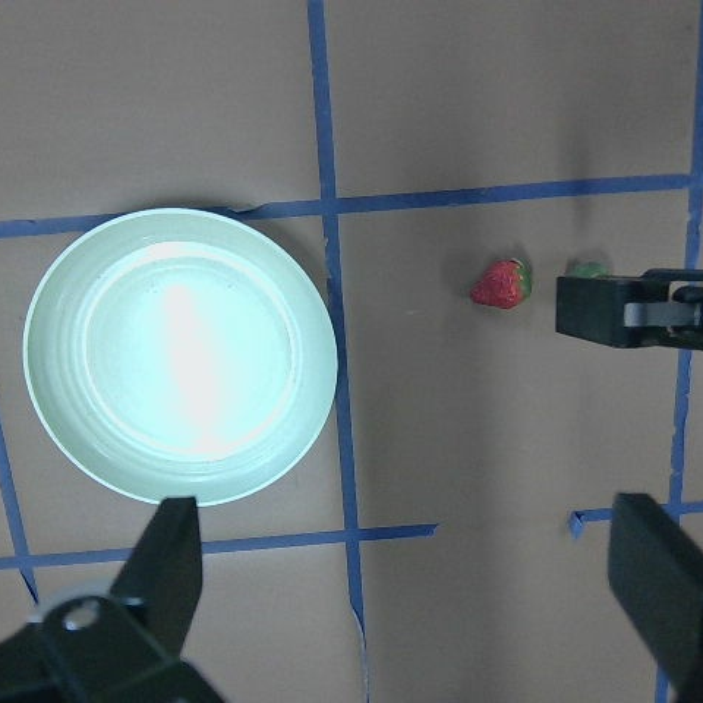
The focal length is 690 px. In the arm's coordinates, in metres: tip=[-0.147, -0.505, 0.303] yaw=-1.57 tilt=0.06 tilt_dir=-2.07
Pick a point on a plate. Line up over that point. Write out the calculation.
Plate: at (182, 347)
Going straight down, the gripper lands at: (356, 300)
Gap right in the picture ≈ -0.115 m
Gap up in the picture ≈ -0.028 m
Picture right, in the arm's axes = (cos(yaw), sin(yaw)) = (cos(-1.57), sin(-1.57)) = (0.001, -1.000)
Picture up, in the arm's axes = (-sin(yaw), cos(yaw)) = (1.000, 0.001)
Move = gap right × picture right + gap up × picture up = -0.115 × (0.001, -1.000) + (-0.028) × (1.000, 0.001) = (-0.028, 0.115) m
Goal = tip + move = (-0.147, -0.505) + (-0.028, 0.115) = (-0.175, -0.390) m
Length of the move = √((-0.028)² + 0.115²) = 0.118 m
Already lined up (within 0.02 m)? 0.118 ≥ 0.02, so no
